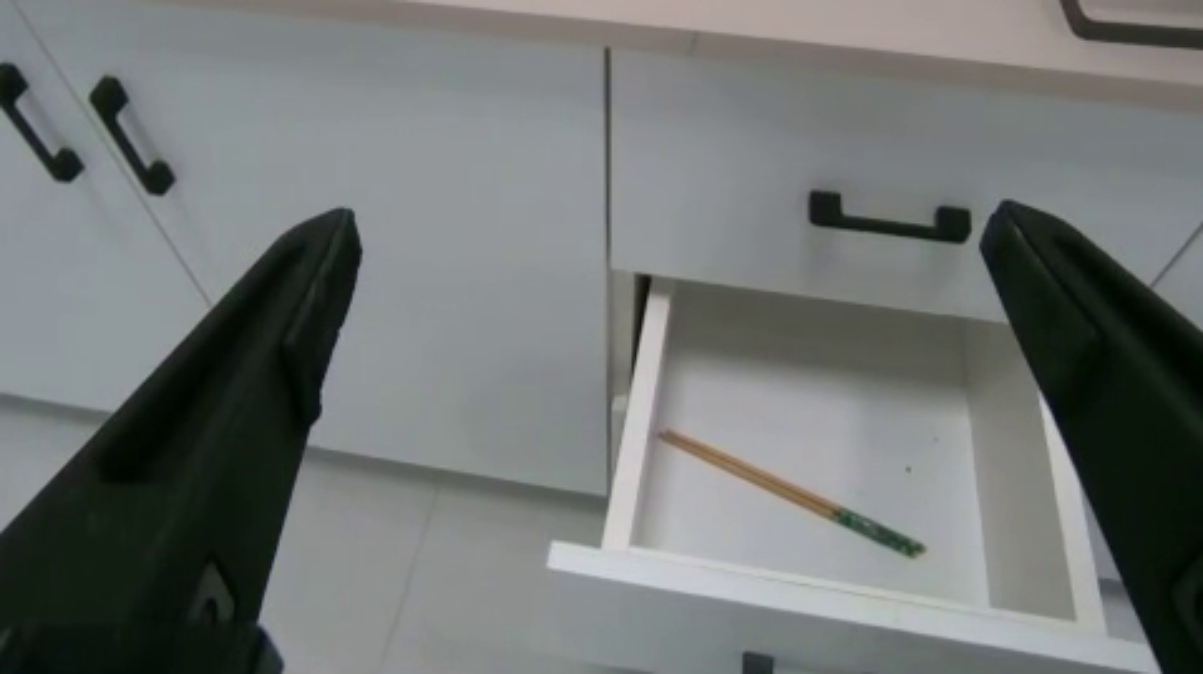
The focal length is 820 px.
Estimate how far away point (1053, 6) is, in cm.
45.6
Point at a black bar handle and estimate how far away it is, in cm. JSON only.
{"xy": [8, 86], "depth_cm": 57.1}
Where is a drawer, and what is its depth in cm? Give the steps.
Position in the image: (736, 137)
Edges: (613, 163), (1196, 229)
Span in pixels = sqrt((1196 - 613)^2 + (229 - 163)^2) = 587 px
Actual span ≈ 37.1 cm
Depth = focal length * actual span / span in pixels = 820 * 37.1 / 587 = 51.8 cm
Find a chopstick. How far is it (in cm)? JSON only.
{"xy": [731, 464], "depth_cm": 71.4}
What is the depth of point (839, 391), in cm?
76.2
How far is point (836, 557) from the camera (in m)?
0.673
